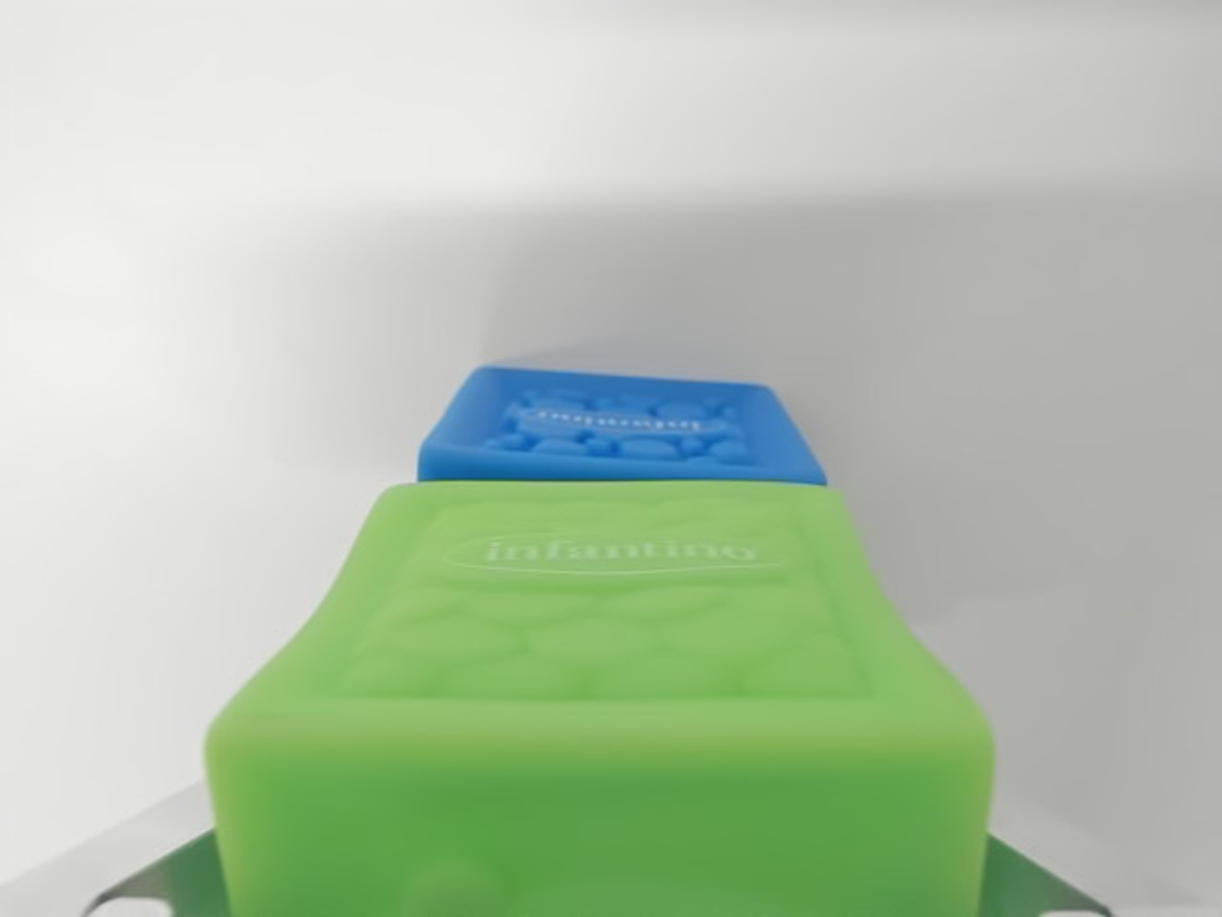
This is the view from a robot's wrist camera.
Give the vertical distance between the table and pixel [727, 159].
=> Its height is 0.000 metres.
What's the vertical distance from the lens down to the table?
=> The camera is at 0.168 metres.
